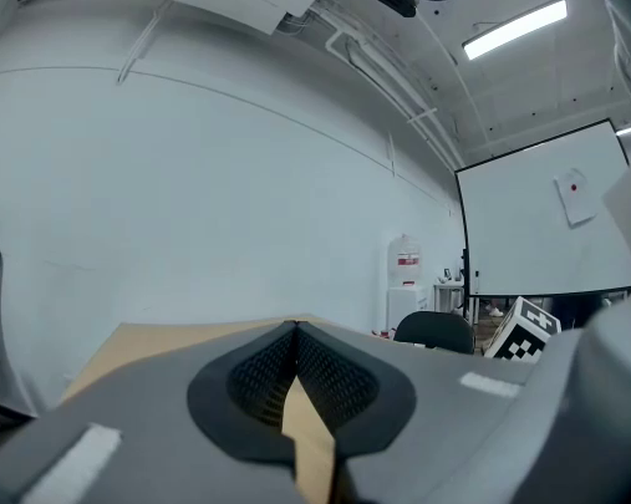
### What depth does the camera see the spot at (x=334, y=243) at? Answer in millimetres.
Looks like 1307 millimetres.

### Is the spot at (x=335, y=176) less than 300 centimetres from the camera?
yes

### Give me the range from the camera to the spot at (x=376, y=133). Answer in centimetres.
The spot at (x=376, y=133) sits about 181.9 centimetres away.

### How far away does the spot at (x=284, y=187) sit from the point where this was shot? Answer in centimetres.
It's 107.4 centimetres away.

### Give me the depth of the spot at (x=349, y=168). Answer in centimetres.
It's 146.5 centimetres away.

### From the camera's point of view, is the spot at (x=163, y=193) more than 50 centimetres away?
yes

